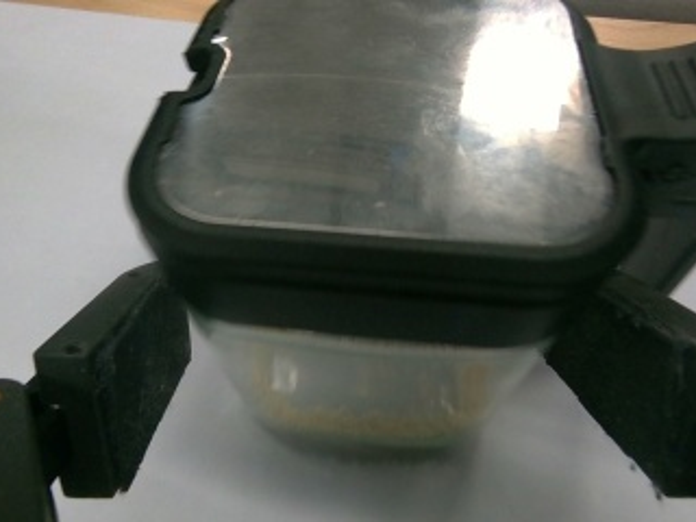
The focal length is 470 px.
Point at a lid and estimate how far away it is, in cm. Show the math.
Location: (470, 146)
Edges: (179, 123), (594, 123)
Size in pixels = 594 - 179 = 415 px
True size ≈ 6.4 cm
Distance = focal length × true size / size in pixels = 470 × 6.4 / 415 = 7.2 cm
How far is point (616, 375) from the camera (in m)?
0.077
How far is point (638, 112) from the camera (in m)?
0.076
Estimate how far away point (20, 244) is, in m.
0.176
